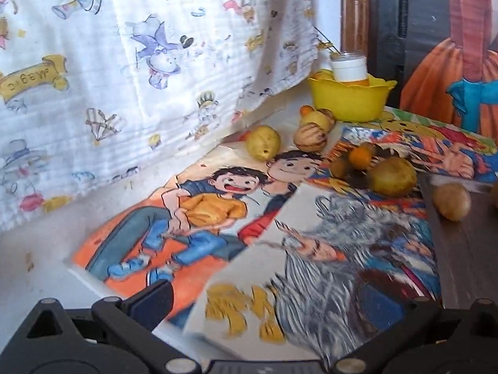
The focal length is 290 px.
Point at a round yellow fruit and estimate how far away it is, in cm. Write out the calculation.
Location: (262, 140)
Edges: (251, 155), (275, 130)
Size in the image = sqrt((275 - 251)^2 + (155 - 130)^2) = 35 px
Actual size: about 5.4 cm
Depth = focal length * actual size / size in the image = 290 * 5.4 / 35 = 44.7 cm
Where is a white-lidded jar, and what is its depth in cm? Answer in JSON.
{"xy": [349, 65], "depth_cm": 55.3}
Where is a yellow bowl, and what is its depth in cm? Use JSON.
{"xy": [351, 103], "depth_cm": 57.0}
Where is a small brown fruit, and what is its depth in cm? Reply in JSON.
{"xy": [451, 198], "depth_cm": 30.1}
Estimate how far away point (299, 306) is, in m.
0.209
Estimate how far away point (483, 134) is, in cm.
80.0
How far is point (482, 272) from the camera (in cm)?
23.9
